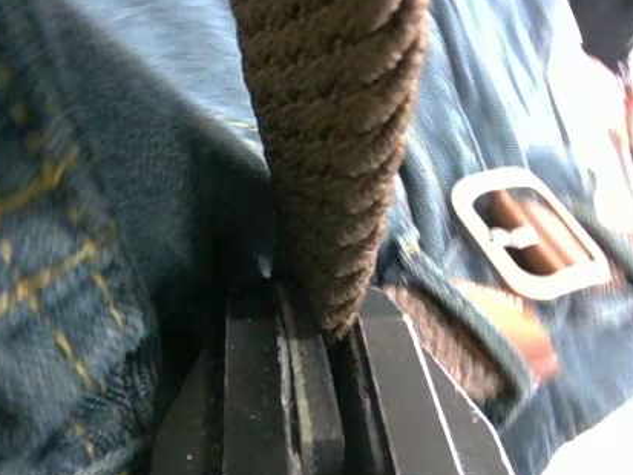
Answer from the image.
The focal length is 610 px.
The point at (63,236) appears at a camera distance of 6.2 centimetres.
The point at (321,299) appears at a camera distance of 7.4 centimetres.
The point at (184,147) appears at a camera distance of 7.5 centimetres.
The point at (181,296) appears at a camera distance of 7.5 centimetres.
